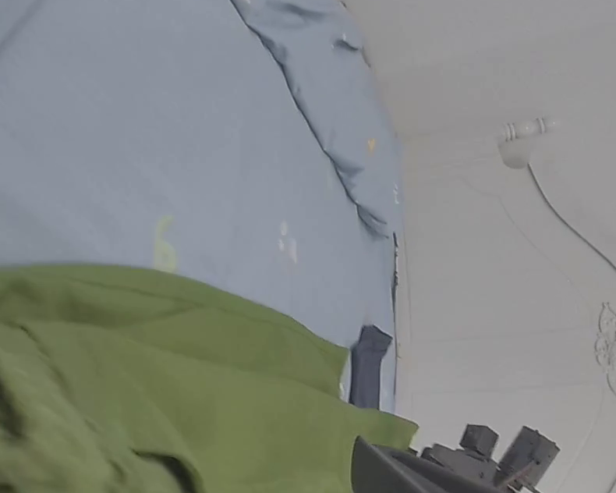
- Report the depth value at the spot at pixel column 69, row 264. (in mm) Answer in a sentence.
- In camera coordinates, the spot at pixel column 69, row 264 has a depth of 147 millimetres.
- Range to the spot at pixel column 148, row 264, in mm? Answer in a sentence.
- The spot at pixel column 148, row 264 is at a depth of 200 millimetres.
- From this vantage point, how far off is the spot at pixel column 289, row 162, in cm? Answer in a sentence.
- The camera sees the spot at pixel column 289, row 162 at a depth of 45.7 centimetres.
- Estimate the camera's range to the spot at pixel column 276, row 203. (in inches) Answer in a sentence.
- From the viewpoint of this photo, the spot at pixel column 276, row 203 is 15.6 inches away.
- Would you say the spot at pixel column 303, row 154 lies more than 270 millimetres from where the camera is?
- Yes.
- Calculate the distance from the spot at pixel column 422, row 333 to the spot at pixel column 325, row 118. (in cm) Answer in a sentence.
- distance from the spot at pixel column 422, row 333 to the spot at pixel column 325, row 118 is roughly 70.8 centimetres
